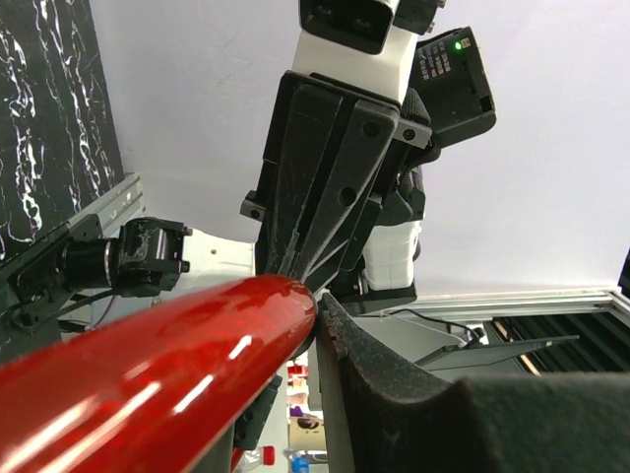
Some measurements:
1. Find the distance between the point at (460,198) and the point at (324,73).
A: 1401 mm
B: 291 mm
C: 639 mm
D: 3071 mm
C
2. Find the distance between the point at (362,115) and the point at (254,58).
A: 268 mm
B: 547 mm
B
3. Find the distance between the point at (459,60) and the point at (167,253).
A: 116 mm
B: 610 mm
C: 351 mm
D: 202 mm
C
